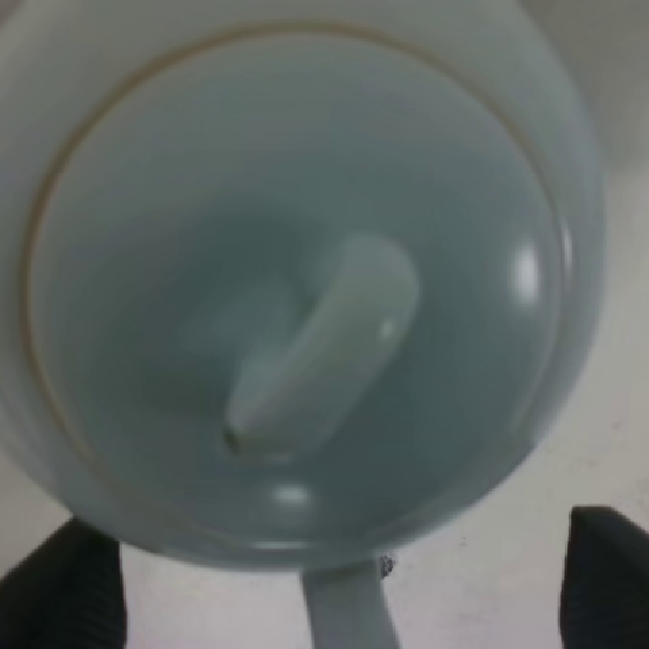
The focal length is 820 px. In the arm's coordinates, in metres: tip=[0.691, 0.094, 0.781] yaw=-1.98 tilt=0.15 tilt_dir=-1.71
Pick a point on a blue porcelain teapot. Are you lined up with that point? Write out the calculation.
Blue porcelain teapot: at (168, 245)
Going straight down, the gripper lands at: (327, 421)
Gap right in the picture ≈ -0.023 m
Gap up in the picture ≈ 0.055 m
Picture right, in the arm's axes = (cos(yaw), sin(yaw)) = (cos(-1.98), sin(-1.98)) = (-0.398, -0.917)
Picture up, in the arm's axes = (-sin(yaw), cos(yaw)) = (0.917, -0.398)
Move = gap right × picture right + gap up × picture up = -0.023 × (-0.398, -0.917) + 0.055 × (0.917, -0.398) = (0.060, -0.001) m
Target = tip + move = (0.691, 0.094) + (0.060, -0.001) = (0.751, 0.093) m
Distance to move = √(0.060² + (-0.001)²) = 0.060 m
Lined up (within 0.02 m)? 0.060 ≥ 0.02, so no
